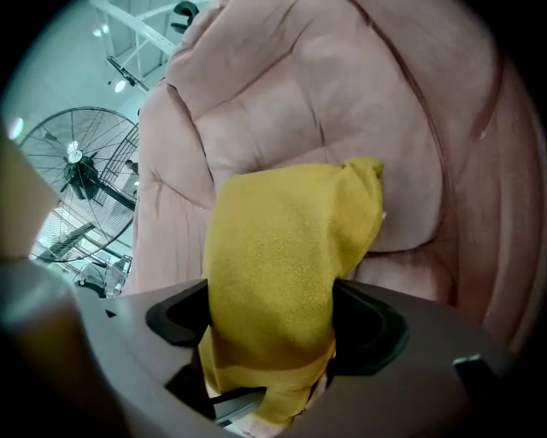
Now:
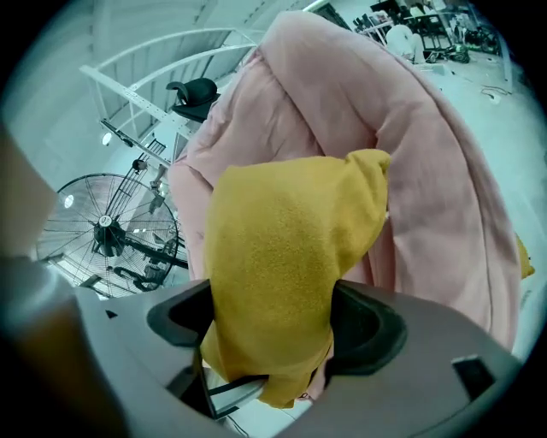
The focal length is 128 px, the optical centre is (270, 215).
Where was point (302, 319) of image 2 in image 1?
moved
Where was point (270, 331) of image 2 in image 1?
moved
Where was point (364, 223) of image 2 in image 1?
moved
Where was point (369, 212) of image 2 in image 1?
moved
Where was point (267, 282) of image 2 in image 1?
moved
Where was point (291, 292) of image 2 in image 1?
moved
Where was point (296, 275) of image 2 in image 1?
moved
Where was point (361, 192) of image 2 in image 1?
moved
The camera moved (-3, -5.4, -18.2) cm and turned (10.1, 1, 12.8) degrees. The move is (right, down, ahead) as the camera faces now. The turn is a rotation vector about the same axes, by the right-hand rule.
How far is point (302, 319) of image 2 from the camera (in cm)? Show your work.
In image 1: it moved, so can't triangulate
Estimated depth ≈ 6.2 cm
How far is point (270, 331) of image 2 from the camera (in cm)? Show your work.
In image 1: it moved, so can't triangulate
Estimated depth ≈ 6.2 cm
